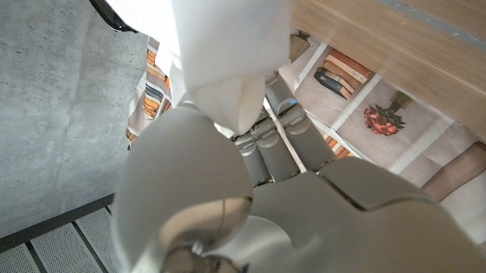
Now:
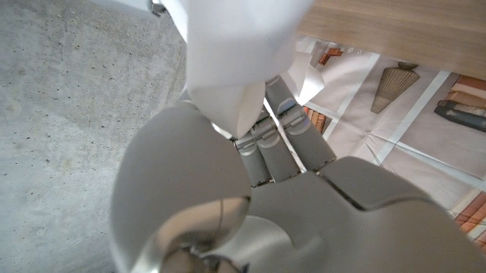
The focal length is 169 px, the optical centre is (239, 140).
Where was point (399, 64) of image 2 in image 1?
[300, 32]
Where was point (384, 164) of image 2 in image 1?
hidden
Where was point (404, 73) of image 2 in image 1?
[301, 41]
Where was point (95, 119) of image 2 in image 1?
out of view
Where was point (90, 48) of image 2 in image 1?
out of view
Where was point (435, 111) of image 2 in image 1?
[314, 75]
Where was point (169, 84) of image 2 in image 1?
[89, 16]
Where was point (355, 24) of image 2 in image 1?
out of view
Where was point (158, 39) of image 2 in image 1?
out of view
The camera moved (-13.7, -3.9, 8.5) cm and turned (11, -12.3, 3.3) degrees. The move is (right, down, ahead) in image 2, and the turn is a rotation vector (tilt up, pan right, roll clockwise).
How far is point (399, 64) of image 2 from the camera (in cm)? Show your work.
Same point in image 1: (300, 32)
Lens distortion: small, but non-square pixels can throw off triangulation
Estimated depth ≈ 45.4 cm
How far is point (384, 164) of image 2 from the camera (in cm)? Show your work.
Same point in image 1: hidden, so can't triangulate
Estimated depth ≈ 46.6 cm
